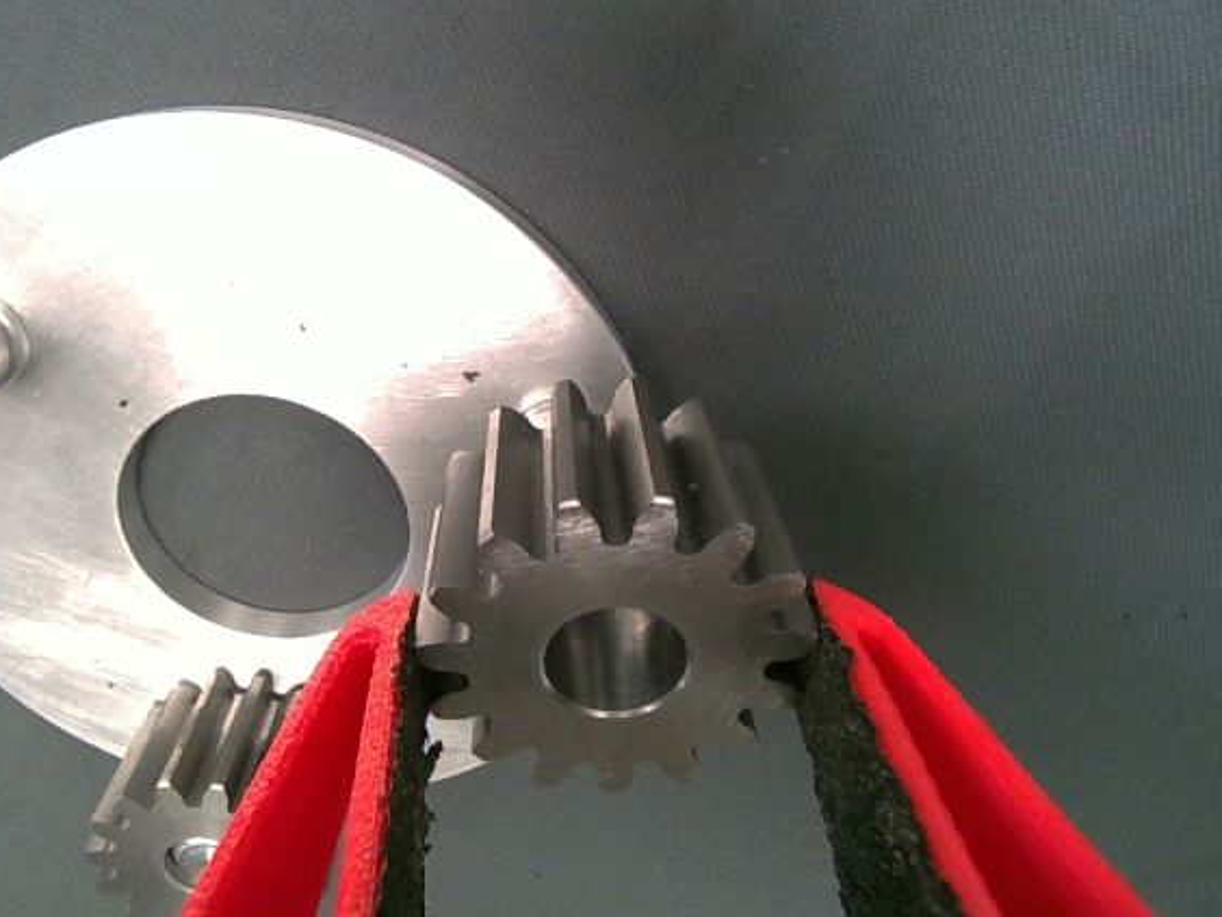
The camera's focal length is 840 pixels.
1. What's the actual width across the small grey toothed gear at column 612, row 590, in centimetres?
About 3.8 centimetres.
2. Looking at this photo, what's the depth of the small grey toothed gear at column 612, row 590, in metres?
0.081 metres or so.
